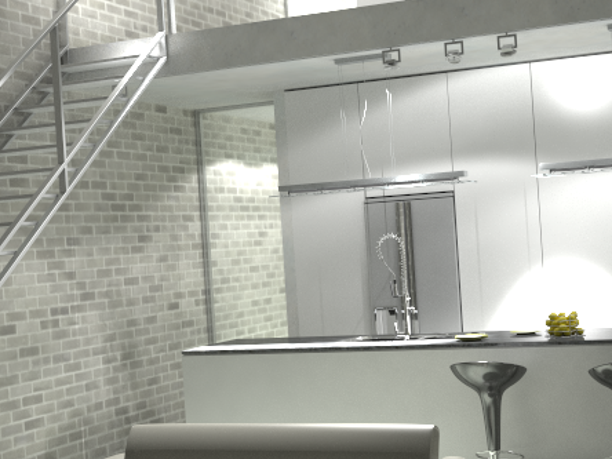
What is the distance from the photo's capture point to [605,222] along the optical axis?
9366 millimetres

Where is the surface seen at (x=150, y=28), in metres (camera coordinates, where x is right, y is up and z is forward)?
(-1.37, 1.77, 10.78)

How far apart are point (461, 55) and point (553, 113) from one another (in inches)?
37.6

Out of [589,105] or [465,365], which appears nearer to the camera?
[465,365]

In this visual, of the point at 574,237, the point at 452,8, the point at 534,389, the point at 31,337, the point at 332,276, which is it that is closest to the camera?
the point at 534,389

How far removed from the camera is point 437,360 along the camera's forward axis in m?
7.92

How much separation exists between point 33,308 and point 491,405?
352 centimetres

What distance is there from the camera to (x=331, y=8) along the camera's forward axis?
13407 mm

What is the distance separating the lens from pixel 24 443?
8679 millimetres

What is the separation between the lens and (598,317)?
9392 millimetres

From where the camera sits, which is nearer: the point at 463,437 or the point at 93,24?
the point at 463,437

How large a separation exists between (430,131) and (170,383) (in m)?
3.17

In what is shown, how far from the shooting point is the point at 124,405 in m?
9.97

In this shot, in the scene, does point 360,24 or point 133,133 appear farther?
point 133,133

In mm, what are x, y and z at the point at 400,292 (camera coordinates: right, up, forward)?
(768, -517, 9957)

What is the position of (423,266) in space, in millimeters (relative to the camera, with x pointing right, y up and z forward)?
(951, -301, 9880)

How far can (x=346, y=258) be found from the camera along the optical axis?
1018cm

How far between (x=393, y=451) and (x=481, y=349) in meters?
1.74

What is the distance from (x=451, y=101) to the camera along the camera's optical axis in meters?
9.82

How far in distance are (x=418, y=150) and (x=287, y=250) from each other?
4.64 ft

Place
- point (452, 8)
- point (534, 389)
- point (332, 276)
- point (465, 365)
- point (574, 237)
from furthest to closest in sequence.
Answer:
1. point (332, 276)
2. point (574, 237)
3. point (452, 8)
4. point (534, 389)
5. point (465, 365)

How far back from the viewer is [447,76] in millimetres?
9828

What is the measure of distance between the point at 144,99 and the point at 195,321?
6.94 feet
